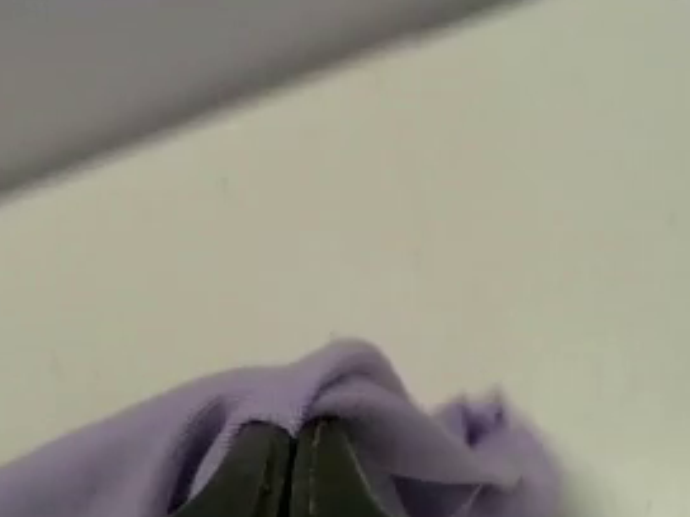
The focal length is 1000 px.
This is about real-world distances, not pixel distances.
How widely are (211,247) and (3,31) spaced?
20.0 cm

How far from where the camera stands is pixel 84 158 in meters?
0.788

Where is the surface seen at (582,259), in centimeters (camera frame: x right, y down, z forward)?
(14.1, 0.1, 59.2)

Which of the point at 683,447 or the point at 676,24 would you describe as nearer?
the point at 683,447

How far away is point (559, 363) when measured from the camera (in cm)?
56.3

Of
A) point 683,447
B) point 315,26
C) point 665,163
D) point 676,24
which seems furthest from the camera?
point 315,26

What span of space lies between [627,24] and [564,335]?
23.2 centimetres

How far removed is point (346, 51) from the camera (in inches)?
29.40

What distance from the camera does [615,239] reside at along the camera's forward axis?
0.592 m

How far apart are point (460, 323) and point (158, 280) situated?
0.738 feet

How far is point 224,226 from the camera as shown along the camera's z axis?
702mm

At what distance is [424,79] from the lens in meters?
0.709

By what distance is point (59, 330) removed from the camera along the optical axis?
0.704 m

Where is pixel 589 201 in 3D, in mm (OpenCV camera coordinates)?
(150, -34, 612)

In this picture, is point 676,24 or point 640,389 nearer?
point 640,389

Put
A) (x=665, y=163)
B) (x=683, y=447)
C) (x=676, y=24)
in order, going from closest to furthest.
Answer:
(x=683, y=447) → (x=665, y=163) → (x=676, y=24)

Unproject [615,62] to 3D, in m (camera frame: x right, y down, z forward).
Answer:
(0.177, -0.128, 0.660)

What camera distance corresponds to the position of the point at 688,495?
502mm

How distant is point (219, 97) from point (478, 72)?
197 mm

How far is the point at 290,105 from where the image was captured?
741 mm

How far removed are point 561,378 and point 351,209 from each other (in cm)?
19.2

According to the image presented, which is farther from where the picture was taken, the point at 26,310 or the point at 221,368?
the point at 26,310

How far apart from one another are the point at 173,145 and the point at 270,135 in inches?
3.15
